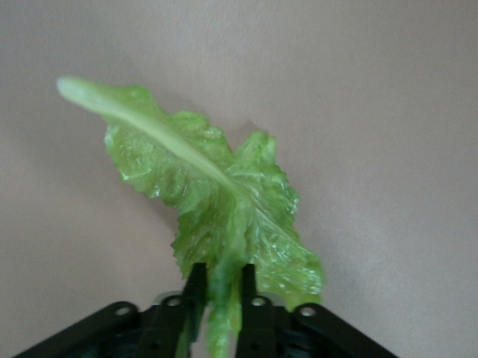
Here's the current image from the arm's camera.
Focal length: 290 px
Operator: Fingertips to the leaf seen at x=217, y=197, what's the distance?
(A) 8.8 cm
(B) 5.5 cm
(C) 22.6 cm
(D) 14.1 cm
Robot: (B) 5.5 cm
